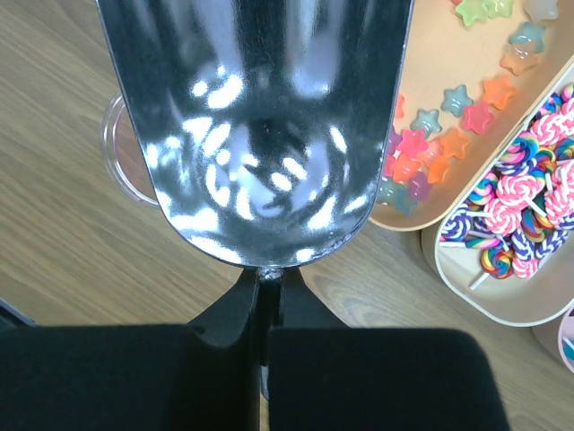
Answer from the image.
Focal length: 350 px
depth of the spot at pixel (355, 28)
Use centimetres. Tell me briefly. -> 7.6 cm or so.
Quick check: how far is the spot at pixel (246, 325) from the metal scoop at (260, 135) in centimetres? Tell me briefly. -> About 4.5 cm, straight-line.
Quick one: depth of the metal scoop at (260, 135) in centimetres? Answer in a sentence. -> It's about 8.6 cm away.
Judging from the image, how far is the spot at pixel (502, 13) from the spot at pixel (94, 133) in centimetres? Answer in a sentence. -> The distance is about 30.9 cm.
